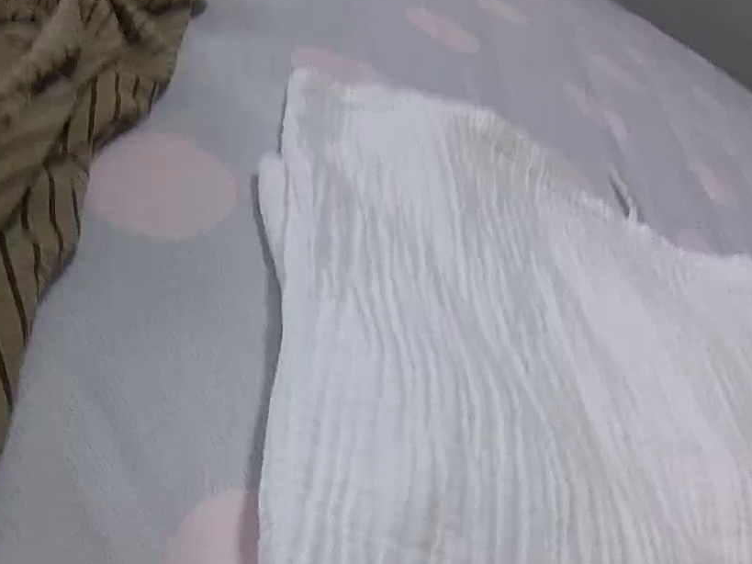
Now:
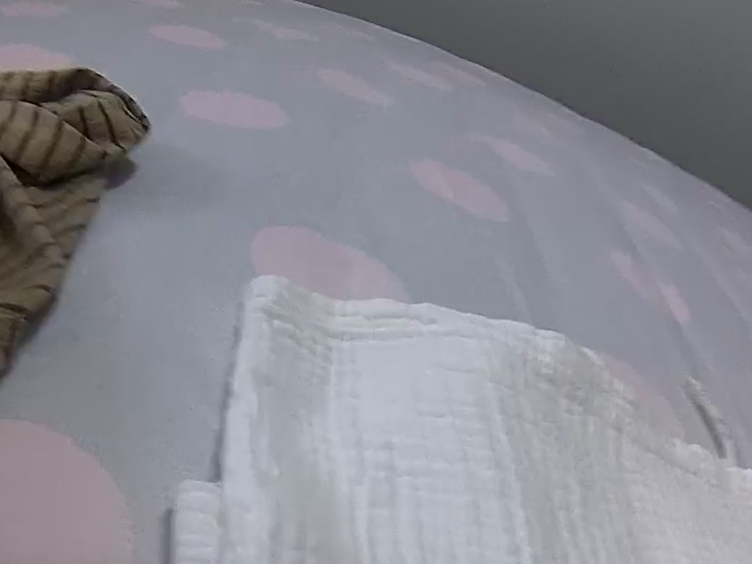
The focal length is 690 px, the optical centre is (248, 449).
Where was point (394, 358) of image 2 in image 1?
[382, 119]
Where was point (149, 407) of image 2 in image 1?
[235, 132]
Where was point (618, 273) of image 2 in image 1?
[568, 97]
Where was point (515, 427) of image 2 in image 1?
[458, 161]
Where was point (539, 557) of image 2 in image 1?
[465, 220]
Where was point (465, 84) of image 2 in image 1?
out of view
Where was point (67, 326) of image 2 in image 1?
[181, 91]
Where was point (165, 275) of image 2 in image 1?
[237, 68]
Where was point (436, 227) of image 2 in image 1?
[421, 52]
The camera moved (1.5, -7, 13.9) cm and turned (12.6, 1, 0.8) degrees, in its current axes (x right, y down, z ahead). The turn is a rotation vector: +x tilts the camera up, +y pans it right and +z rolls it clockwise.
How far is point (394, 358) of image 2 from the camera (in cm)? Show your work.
Match in image 1: (382, 119)
Lens distortion: too large to triangulate
Depth by eye ≈ 22.7 cm
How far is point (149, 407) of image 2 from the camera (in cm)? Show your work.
Match in image 1: (235, 132)
Lens distortion: too large to triangulate
Depth by eye ≈ 19.3 cm
